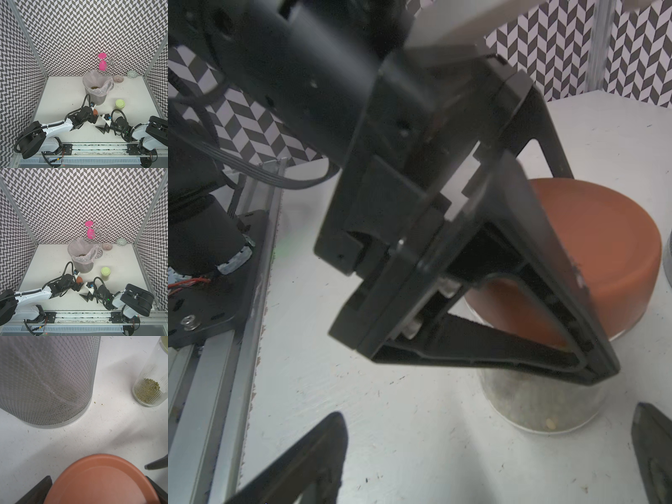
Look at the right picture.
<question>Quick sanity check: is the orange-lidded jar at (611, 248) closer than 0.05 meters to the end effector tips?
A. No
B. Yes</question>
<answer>A.</answer>
